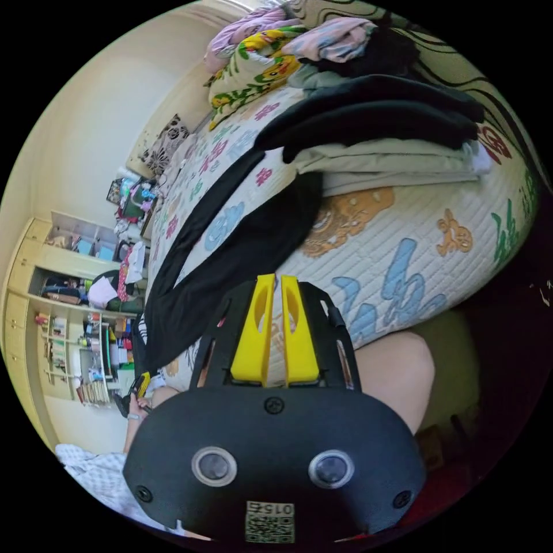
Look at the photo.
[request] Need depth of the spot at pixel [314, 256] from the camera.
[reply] Seen from the camera, the spot at pixel [314, 256] lies at a depth of 210 mm.
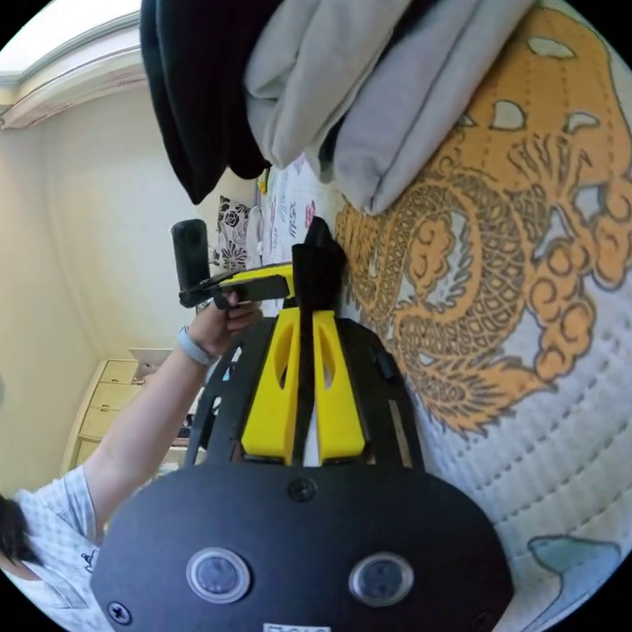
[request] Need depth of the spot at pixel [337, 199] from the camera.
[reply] Seen from the camera, the spot at pixel [337, 199] lies at a depth of 140 mm.
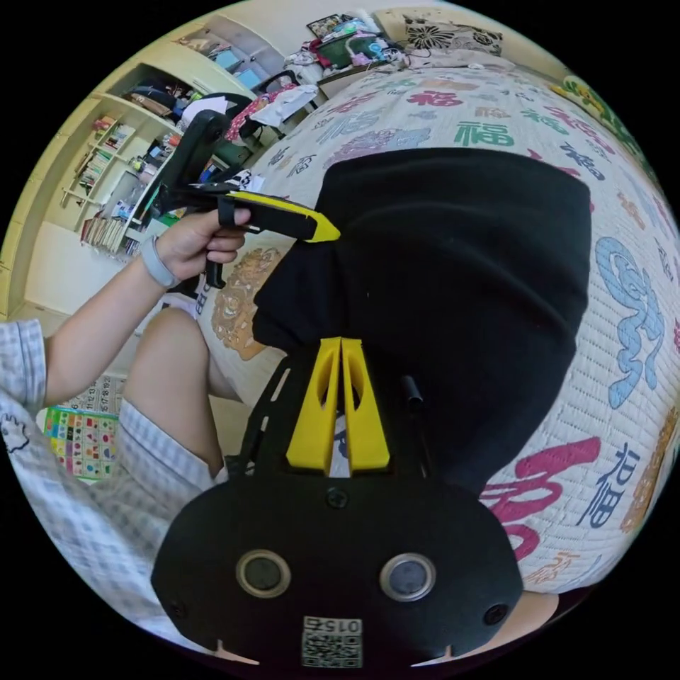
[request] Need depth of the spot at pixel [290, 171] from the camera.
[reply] Seen from the camera, the spot at pixel [290, 171] lies at a depth of 291 mm.
